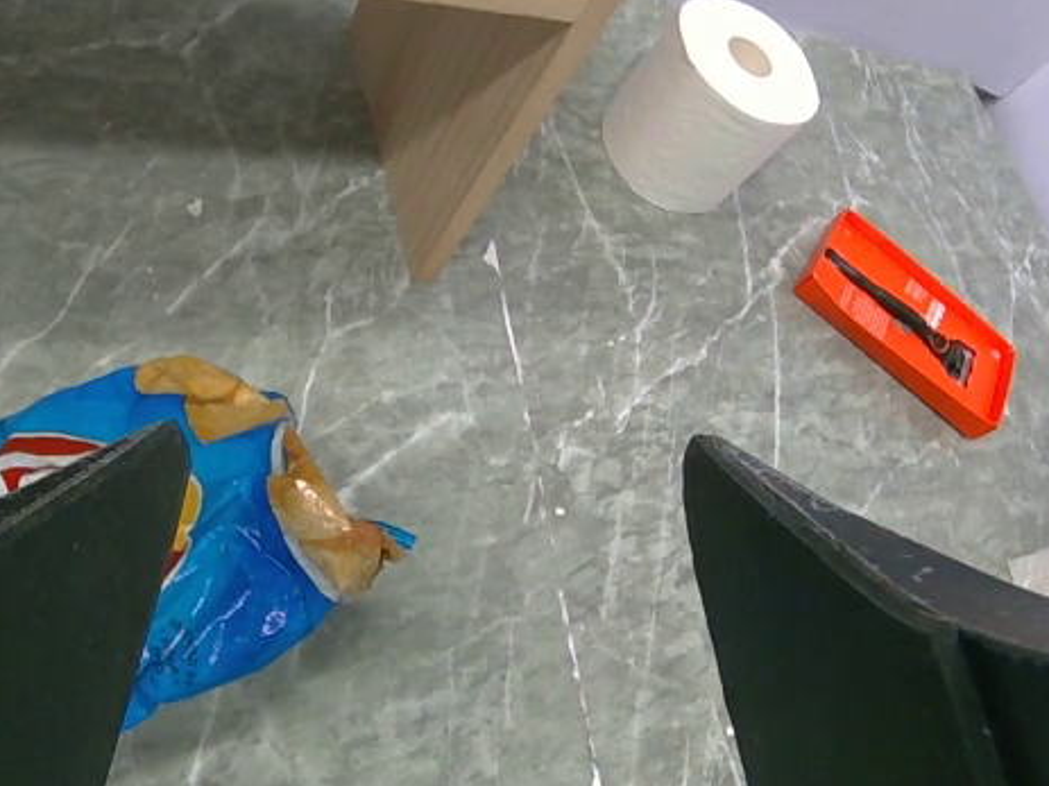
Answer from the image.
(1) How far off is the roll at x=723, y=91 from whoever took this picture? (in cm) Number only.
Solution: 54.8
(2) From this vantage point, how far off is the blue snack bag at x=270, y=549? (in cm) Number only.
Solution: 31.5
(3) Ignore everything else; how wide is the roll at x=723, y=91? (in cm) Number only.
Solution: 10.4
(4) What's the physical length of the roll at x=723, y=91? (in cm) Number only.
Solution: 14.5
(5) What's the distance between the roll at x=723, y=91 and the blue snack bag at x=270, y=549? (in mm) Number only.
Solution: 399
